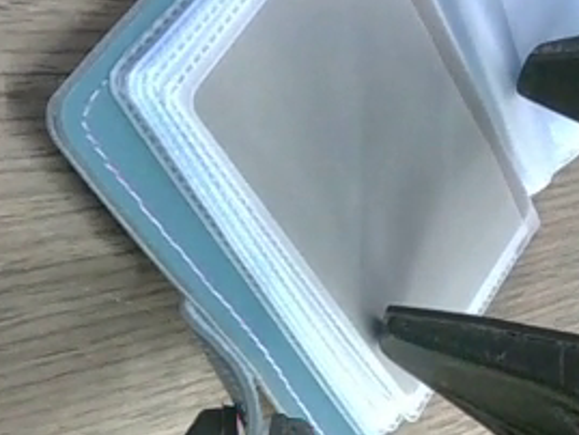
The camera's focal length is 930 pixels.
The real-world distance between point [386, 388] and point [188, 130] is approximately 69 millimeters.
From where the picture was taken, point [188, 130] is about 145 millimeters away.
The distance between the camera and point [298, 175] comes out to 163 millimeters.
When point [80, 242] and point [489, 7] are compared by camera distance, the farther is point [489, 7].
The depth at point [274, 205] is 159 millimeters.
In terms of distance to the camera, between point [117, 115] and point [386, 388] the larger belongs to point [386, 388].
